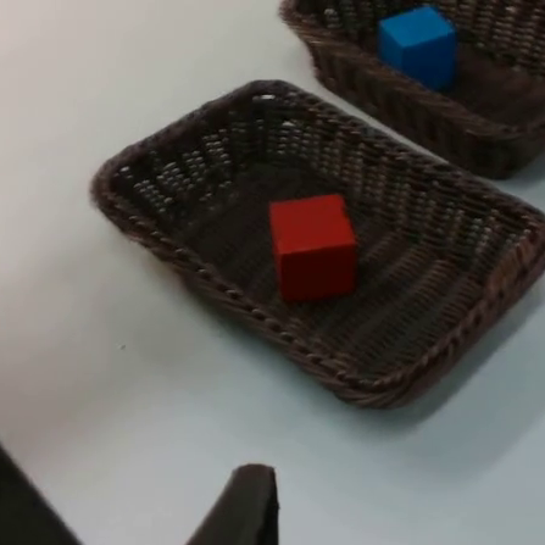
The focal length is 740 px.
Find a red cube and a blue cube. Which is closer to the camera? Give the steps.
Red cube: pixel (315, 246), depth ~ 47.6 cm
Blue cube: pixel (417, 39), depth ~ 63.0 cm
Compare the depths: 47.6 < 63.0
Closer to the camera: red cube
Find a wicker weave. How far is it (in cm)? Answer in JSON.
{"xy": [450, 246], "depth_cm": 53.1}
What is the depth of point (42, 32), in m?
0.794
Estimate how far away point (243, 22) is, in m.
0.796
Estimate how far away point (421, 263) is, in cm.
53.4
